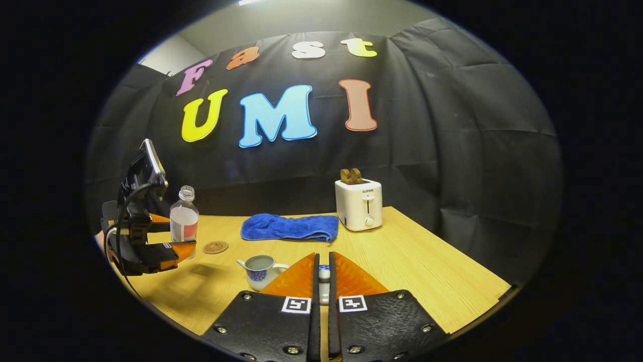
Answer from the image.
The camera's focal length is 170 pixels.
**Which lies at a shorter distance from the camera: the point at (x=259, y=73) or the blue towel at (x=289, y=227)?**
The blue towel at (x=289, y=227) is nearer.

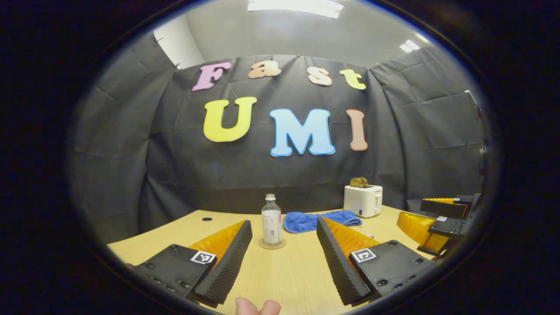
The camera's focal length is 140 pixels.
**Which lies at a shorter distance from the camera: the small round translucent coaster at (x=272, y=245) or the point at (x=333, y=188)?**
The small round translucent coaster at (x=272, y=245) is nearer.

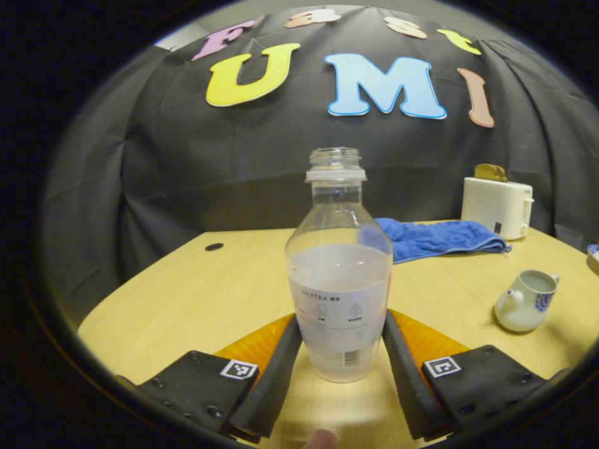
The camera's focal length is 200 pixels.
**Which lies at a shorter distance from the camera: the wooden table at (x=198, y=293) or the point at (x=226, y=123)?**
The wooden table at (x=198, y=293) is nearer.

